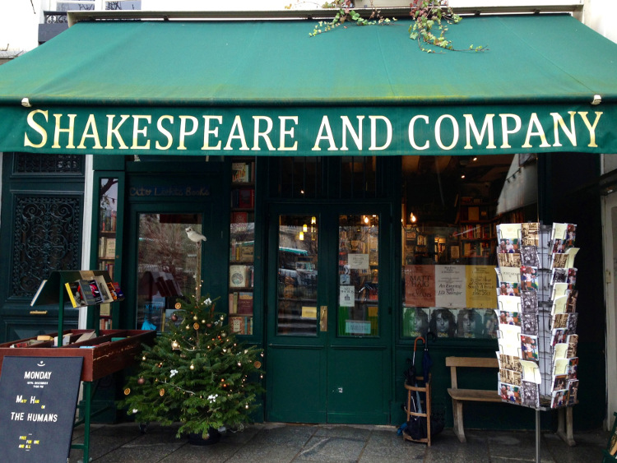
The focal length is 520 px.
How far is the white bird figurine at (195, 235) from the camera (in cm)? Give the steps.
Opposite edges: (186, 228), (206, 241)
Physical size ≈ 29.6 cm
Size in pixels = sqrt((206 - 186)^2 + (241 - 228)^2) = 24 px
Depth = focal length * physical size / size in pixels = 520 * 29.6 / 24 = 641.3 cm
